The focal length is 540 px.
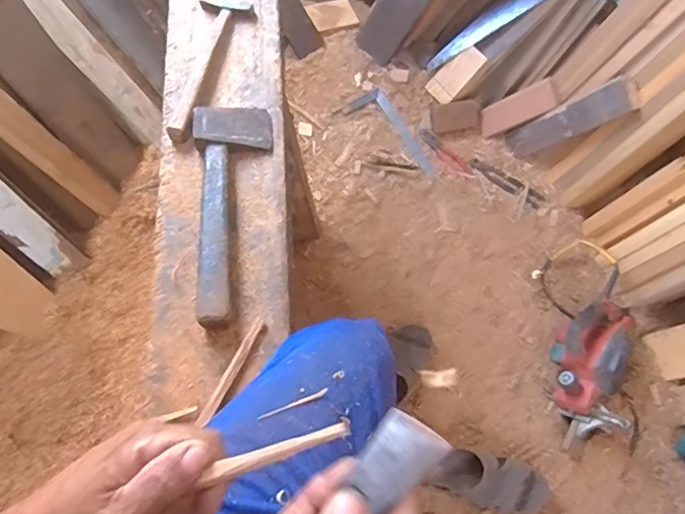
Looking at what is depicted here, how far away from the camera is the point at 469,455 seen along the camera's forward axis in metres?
1.162

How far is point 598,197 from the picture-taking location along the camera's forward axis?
135.6 cm

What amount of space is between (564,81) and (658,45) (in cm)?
22.3

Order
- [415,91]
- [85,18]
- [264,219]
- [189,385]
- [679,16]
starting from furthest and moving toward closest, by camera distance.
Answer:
[415,91]
[85,18]
[679,16]
[264,219]
[189,385]

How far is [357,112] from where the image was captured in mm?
1517

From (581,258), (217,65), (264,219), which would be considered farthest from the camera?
(581,258)

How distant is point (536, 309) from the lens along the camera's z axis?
4.337ft

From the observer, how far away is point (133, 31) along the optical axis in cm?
126.1

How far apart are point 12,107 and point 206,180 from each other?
1.680 feet

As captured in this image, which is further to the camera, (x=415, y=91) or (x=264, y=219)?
(x=415, y=91)

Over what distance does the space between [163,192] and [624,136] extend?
3.332 ft

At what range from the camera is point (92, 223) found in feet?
4.002

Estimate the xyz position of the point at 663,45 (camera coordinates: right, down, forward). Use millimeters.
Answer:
(663, -438, 1123)

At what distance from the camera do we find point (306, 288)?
4.356 ft

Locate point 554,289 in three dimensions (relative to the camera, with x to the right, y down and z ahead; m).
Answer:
(0.538, 0.083, 1.375)

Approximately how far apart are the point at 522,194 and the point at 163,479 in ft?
4.298

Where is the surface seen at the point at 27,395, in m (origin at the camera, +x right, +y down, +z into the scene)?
(-0.570, 0.250, 0.981)

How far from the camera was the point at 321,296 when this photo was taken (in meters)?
1.326

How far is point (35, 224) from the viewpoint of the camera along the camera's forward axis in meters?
1.037

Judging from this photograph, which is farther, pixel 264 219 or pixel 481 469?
pixel 481 469

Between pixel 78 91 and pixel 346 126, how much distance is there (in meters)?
0.671

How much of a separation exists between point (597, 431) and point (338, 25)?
4.151 feet

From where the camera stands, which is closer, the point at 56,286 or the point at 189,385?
the point at 189,385
